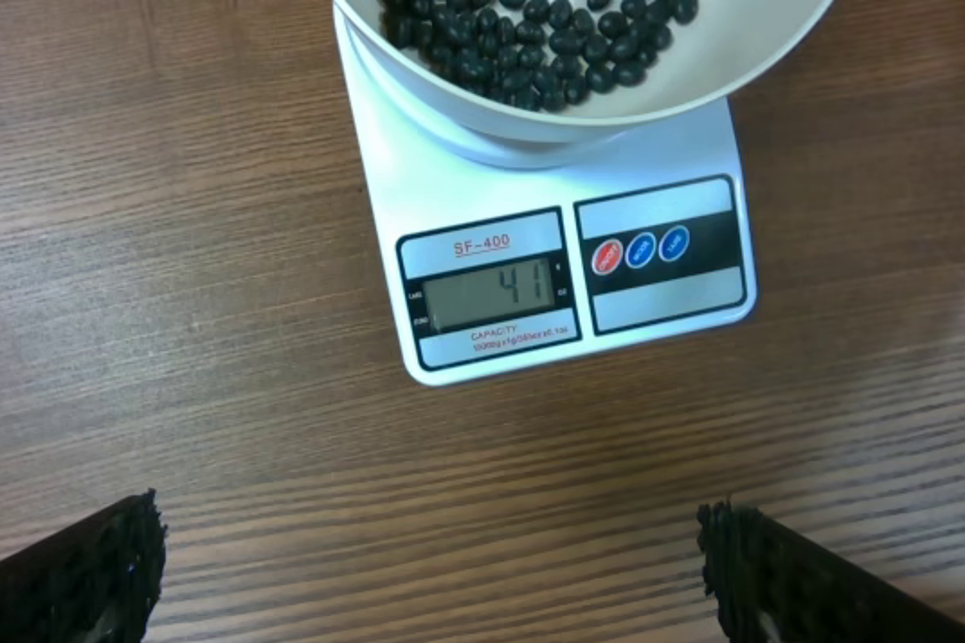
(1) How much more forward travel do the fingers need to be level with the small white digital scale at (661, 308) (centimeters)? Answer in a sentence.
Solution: Ignoring sideways offset, the small white digital scale at (661, 308) is ahead of the fingertips along the gripper's pointing direction by 15.1 cm.
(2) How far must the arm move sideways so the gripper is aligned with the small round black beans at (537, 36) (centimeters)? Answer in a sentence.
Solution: I need to move sideways to line up with the small round black beans at (537, 36), and the move is 3.2 cm right.
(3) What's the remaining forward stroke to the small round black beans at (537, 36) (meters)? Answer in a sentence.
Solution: Counting only the direction the gripper points, the small round black beans at (537, 36) is ahead of the jaw tips by 0.158 m.
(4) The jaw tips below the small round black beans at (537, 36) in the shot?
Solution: Yes.
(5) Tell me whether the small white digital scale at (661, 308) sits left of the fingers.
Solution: no
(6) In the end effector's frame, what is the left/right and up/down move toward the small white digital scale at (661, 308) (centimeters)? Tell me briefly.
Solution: The gripper should go 8.9 cm right and 2.8 cm down.
